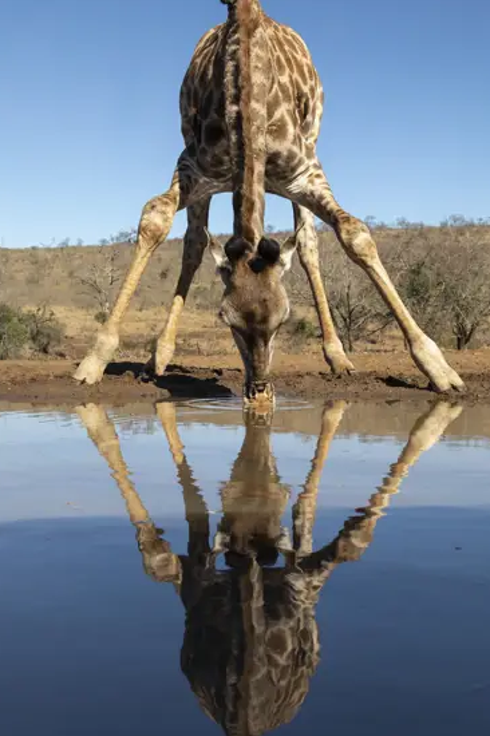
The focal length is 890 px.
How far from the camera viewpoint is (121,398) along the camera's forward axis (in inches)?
381

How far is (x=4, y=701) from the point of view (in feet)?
7.28

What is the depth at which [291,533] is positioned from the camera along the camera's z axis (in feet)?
12.5

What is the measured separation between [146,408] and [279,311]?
208 cm

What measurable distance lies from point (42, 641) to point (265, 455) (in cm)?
337

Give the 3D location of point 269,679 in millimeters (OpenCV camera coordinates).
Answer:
(65, 813, 2317)

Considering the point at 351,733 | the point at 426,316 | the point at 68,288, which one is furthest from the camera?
the point at 68,288

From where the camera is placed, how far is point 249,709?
216 cm

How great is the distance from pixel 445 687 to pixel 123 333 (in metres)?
26.8

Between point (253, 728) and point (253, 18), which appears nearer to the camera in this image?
point (253, 728)

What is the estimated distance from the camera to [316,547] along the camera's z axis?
3577 millimetres

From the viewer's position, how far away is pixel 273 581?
313cm

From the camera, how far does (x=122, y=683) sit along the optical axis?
2302mm

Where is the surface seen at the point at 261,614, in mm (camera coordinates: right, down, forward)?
(52, 772, 2777)

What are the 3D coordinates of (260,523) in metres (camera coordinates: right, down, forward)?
(0.07, 0.70, 4.02)

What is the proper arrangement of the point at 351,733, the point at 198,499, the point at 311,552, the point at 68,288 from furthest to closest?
the point at 68,288
the point at 198,499
the point at 311,552
the point at 351,733

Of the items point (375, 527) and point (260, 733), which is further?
point (375, 527)

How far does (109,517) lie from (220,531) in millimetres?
599

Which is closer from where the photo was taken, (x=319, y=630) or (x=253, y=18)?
(x=319, y=630)

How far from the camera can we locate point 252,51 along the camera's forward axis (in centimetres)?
893

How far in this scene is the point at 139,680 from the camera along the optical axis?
91.2 inches

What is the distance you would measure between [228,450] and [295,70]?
5.77 metres

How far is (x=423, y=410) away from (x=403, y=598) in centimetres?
564
